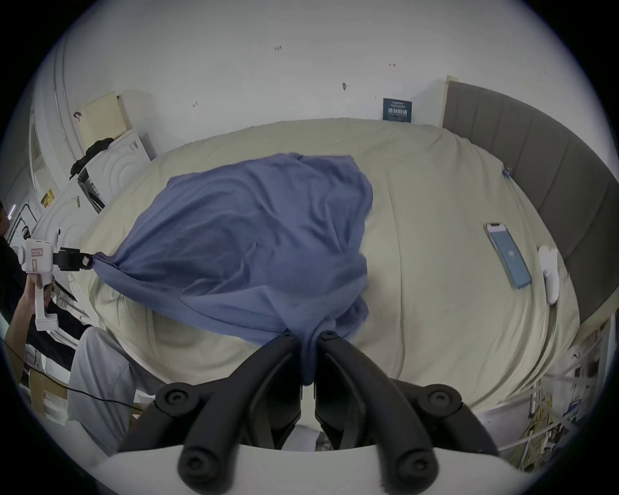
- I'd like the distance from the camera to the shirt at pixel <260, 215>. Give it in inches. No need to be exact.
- 12 inches.
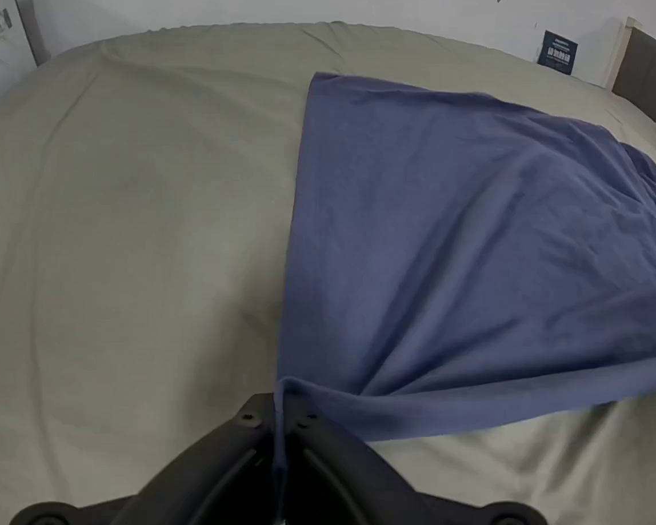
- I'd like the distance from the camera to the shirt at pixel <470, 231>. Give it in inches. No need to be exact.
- 9 inches.
